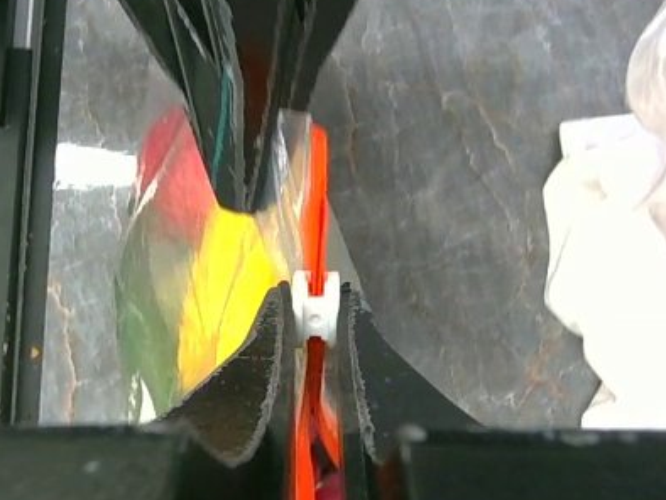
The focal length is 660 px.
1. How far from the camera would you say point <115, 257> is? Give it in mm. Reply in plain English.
385 millimetres from the camera.
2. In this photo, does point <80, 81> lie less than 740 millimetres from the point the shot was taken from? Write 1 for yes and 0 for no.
1
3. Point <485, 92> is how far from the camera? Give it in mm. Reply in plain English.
Approximately 428 millimetres.
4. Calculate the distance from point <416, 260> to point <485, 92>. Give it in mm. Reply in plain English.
Roughly 121 millimetres.
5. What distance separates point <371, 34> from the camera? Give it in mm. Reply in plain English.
I'd say 422 millimetres.
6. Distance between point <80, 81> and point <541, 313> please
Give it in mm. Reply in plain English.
Looks like 322 millimetres.
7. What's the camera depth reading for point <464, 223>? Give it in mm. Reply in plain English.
Point <464, 223> sits about 419 millimetres away.
